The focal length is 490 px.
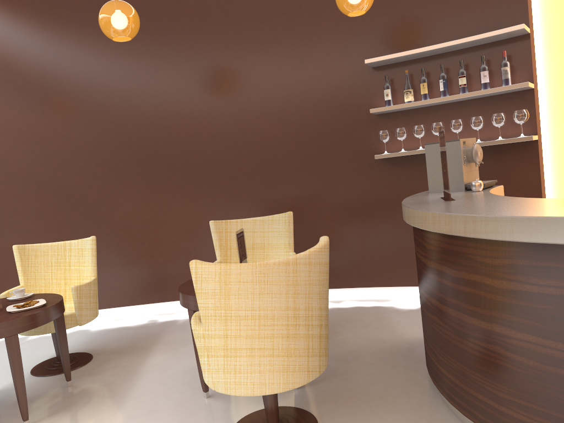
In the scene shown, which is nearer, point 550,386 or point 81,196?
point 550,386

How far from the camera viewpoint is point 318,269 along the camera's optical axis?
234cm

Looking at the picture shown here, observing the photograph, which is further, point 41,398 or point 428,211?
point 41,398

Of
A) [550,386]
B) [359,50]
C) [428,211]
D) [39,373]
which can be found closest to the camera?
[550,386]

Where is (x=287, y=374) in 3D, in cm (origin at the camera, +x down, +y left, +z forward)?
(76, -2, 228)

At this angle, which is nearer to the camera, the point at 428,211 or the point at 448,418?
the point at 428,211

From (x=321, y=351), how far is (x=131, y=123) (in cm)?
366

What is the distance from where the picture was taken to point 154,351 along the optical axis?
13.5 ft

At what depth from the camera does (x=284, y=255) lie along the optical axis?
425cm

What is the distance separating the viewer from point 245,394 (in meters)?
2.28

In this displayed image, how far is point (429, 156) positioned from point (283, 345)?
175 centimetres

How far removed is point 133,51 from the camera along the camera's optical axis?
5.11m

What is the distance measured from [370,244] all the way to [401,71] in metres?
1.68

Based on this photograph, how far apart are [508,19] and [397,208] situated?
1864mm

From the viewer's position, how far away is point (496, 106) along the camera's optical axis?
420 centimetres

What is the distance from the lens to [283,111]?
4.96m

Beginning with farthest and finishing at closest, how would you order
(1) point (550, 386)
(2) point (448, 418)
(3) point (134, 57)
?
(3) point (134, 57), (2) point (448, 418), (1) point (550, 386)

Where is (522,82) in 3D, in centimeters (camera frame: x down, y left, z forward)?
(-107, -200, 406)

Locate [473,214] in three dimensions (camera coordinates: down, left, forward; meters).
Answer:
(0.01, -0.80, 2.04)

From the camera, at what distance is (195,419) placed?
2850 mm

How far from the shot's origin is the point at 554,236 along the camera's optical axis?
1748mm

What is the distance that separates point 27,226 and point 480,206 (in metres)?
4.74

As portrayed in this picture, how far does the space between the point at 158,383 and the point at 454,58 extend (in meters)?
3.62
